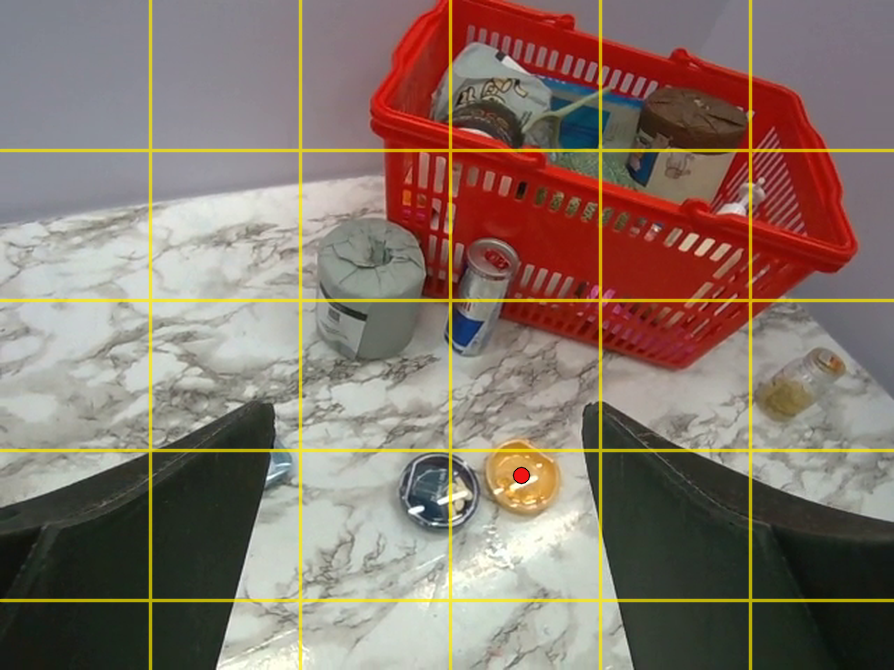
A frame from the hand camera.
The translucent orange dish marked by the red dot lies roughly 41 cm from the fingertips.
